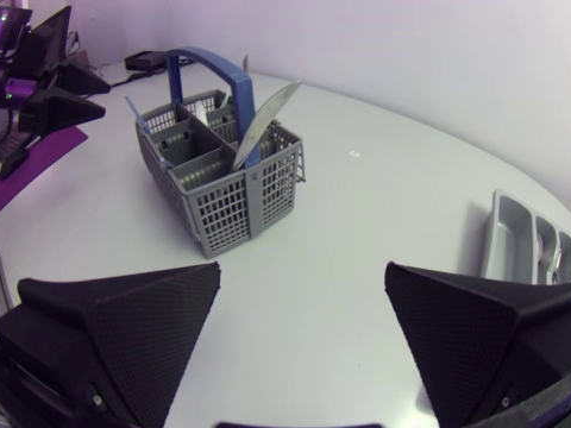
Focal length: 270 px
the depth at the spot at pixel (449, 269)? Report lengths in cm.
Roughly 31.9 cm.
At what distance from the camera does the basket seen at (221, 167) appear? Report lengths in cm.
Close to 30.8 cm.
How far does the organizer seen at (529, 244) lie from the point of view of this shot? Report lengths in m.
Its depth is about 0.284 m.
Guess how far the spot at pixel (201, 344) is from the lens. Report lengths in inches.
10.0 in.
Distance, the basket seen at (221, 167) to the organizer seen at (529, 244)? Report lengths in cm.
approx 45.7 cm
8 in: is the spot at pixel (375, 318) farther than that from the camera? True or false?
true
